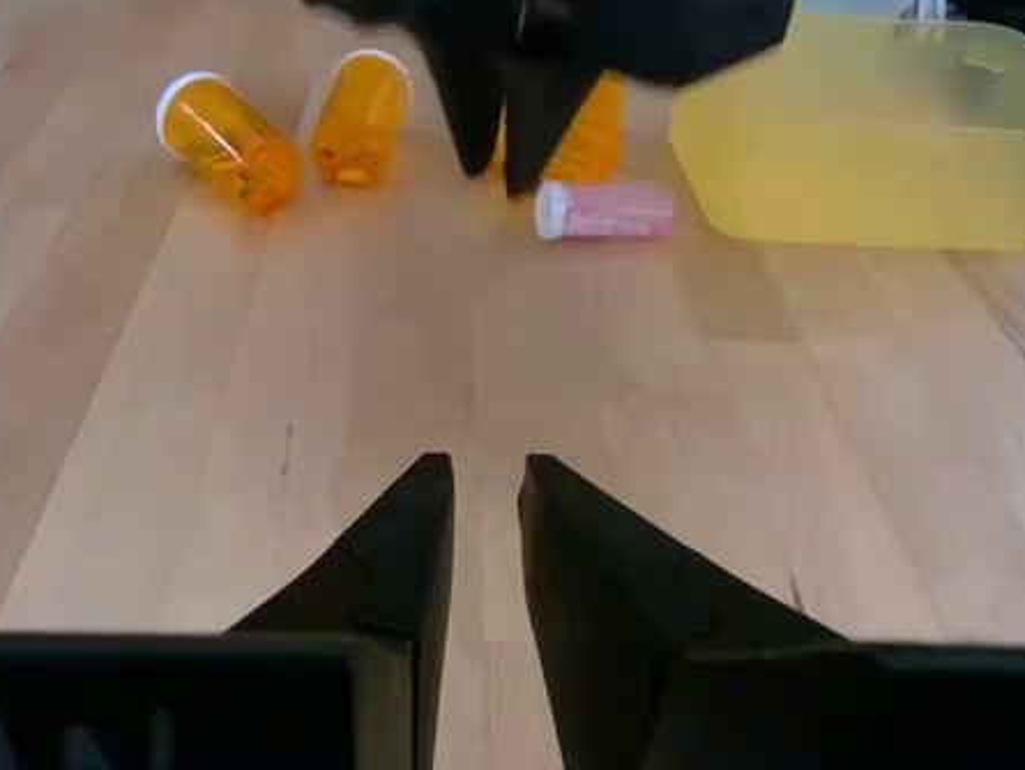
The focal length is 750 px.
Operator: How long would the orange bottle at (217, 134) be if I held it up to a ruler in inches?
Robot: 3.1 inches
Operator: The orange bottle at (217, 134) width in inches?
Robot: 1.6 inches
